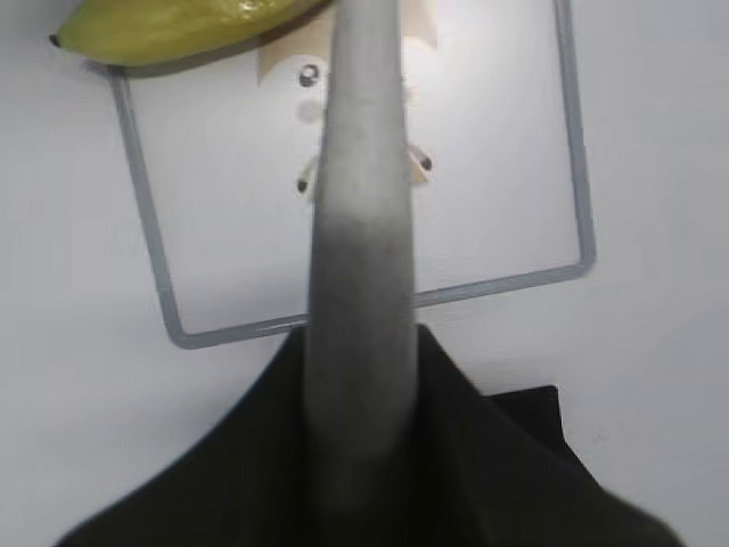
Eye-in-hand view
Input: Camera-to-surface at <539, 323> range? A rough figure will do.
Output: Around 297 millimeters
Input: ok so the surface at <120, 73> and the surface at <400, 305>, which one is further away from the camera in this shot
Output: The surface at <120, 73>
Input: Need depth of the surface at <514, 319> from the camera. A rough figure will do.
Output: Around 297 millimeters
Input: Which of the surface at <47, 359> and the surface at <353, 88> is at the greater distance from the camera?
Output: The surface at <47, 359>
